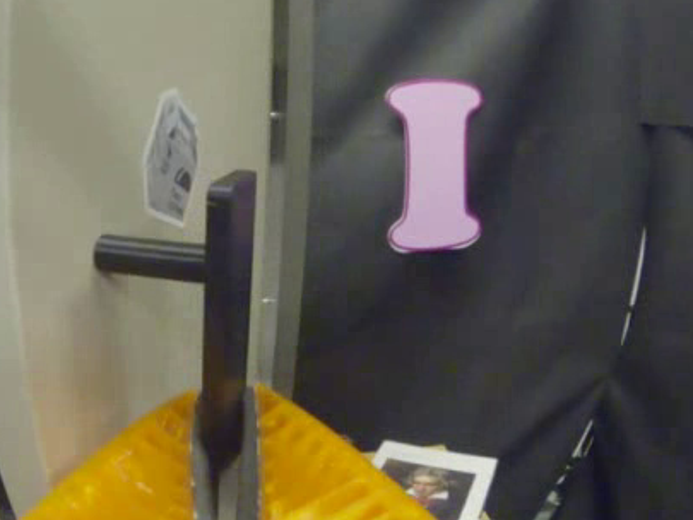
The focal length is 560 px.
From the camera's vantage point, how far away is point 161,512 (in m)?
0.086

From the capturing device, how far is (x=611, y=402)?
1.491 feet

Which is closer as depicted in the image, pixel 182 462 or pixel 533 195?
pixel 182 462

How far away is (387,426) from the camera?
41.6 cm

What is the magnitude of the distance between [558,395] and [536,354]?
0.063 meters

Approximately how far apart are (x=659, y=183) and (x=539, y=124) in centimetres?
12.7

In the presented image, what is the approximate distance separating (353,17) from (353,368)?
270mm

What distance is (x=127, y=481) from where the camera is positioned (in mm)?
95

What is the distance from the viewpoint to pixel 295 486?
0.097 metres

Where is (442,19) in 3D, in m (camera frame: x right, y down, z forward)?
(0.071, -0.174, 0.326)

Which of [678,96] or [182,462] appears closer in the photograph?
[182,462]

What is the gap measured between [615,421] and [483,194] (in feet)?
0.971

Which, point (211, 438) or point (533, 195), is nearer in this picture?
point (211, 438)

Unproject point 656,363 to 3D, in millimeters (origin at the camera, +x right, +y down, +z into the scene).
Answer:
(273, 109, 414)

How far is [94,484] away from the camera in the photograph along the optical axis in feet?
0.300

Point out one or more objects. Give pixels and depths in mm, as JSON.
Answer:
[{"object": "handle", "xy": [226, 288], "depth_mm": 110}]

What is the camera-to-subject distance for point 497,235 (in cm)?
37.9

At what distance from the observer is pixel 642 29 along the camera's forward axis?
0.360 m
